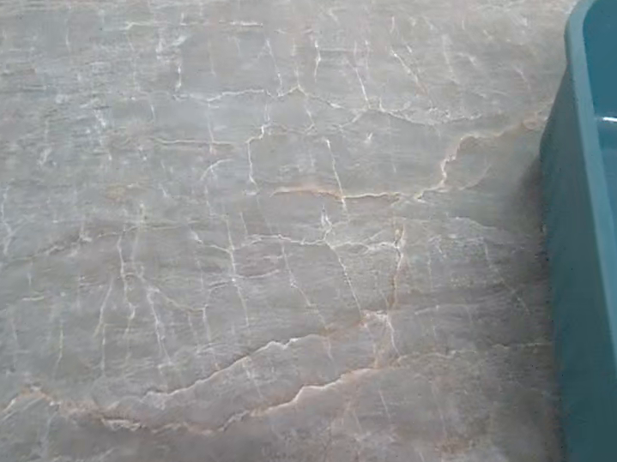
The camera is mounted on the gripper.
How far is the tabletop at (x=92, y=268) from me, looking through this camera?
about 239 mm
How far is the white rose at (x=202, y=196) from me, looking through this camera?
not in the image
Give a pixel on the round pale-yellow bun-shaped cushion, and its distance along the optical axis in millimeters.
not visible
